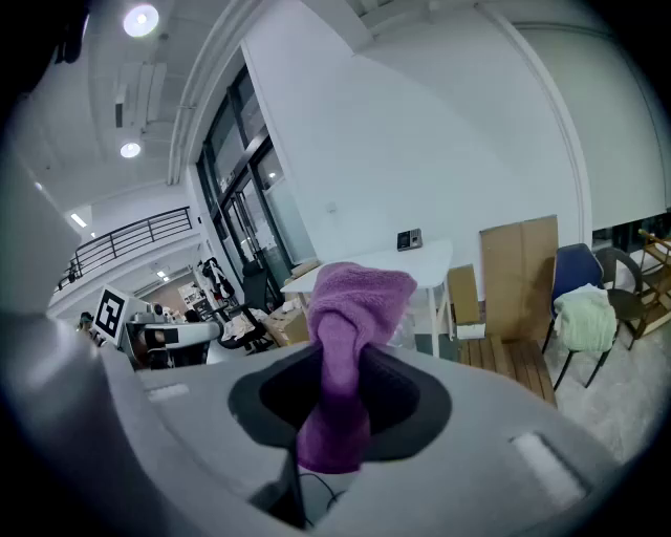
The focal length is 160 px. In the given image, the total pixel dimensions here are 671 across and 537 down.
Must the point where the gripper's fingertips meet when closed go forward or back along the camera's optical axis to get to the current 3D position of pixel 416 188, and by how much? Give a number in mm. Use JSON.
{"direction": "forward", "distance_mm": 889}

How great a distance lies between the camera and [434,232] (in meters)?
1.04

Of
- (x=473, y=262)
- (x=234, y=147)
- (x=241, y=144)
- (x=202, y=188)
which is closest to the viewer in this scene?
(x=473, y=262)

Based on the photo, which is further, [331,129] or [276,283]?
[276,283]

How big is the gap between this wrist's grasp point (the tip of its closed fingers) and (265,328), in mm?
1651

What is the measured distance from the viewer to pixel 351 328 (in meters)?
0.10

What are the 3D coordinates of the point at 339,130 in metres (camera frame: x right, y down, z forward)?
(0.025, -1.151, 1.102)

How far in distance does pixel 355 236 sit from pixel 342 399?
4.548ft

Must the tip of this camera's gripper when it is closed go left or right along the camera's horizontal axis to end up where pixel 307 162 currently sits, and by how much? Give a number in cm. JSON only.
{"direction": "left", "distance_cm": 27.2}

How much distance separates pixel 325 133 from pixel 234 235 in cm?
331.9

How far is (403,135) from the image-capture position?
0.89 m

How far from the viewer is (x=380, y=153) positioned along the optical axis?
1.03 meters

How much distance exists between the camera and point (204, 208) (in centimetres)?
380.4

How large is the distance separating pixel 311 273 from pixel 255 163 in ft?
7.51

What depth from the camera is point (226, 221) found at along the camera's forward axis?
3353 millimetres

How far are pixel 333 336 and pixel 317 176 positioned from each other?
1583mm

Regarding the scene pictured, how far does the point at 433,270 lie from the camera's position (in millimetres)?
557

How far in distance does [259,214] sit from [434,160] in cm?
272.7

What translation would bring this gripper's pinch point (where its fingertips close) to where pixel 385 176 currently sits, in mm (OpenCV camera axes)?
(380, -732, 975)

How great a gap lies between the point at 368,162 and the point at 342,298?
1328 mm

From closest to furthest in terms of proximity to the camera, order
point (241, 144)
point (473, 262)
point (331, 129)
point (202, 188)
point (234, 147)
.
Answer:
1. point (473, 262)
2. point (331, 129)
3. point (241, 144)
4. point (234, 147)
5. point (202, 188)

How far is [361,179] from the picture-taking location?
118.8cm

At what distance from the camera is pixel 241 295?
4336mm

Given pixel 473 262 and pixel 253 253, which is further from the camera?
pixel 253 253

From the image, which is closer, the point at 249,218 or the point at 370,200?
the point at 370,200

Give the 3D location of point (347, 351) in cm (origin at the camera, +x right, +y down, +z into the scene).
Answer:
(0.7, 5.4, 9.2)

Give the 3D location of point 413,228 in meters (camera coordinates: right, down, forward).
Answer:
(0.589, -0.290, 1.118)
